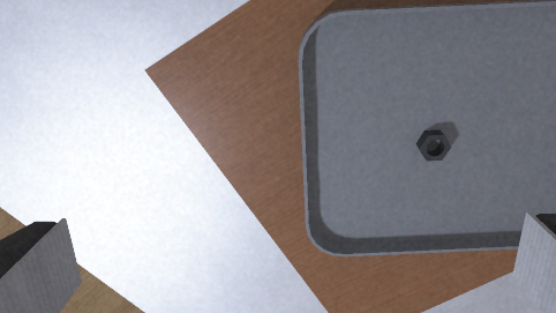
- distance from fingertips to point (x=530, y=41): 36.2 centimetres
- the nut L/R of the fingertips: Right
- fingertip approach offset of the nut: 29.6 centimetres
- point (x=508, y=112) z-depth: 39.0 centimetres
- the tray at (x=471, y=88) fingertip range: 34.2 centimetres
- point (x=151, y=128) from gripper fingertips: 34.1 centimetres
